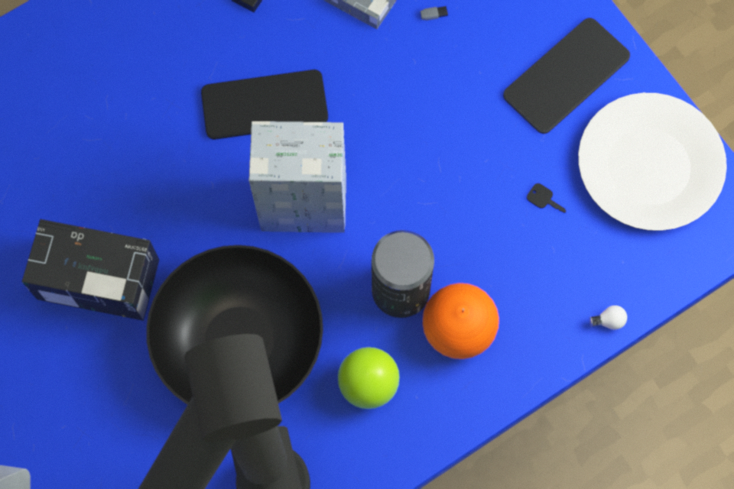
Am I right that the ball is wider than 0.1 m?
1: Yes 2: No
2
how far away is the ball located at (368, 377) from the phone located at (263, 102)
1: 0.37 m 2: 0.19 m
1
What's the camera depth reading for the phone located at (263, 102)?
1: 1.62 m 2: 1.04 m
1
